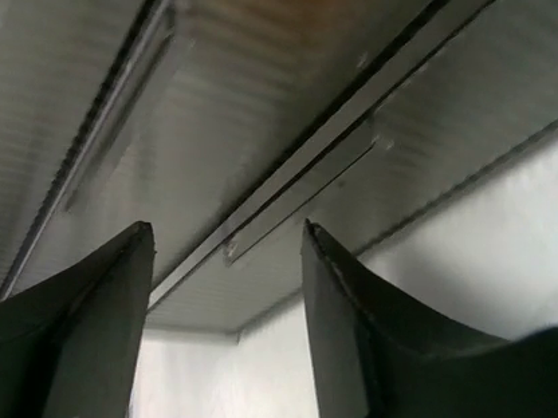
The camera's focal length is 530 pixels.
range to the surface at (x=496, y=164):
15.4 centimeters
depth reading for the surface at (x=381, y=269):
18.6 centimeters
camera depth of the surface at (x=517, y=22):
11.0 centimeters
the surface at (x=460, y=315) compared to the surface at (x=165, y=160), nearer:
The surface at (x=165, y=160)
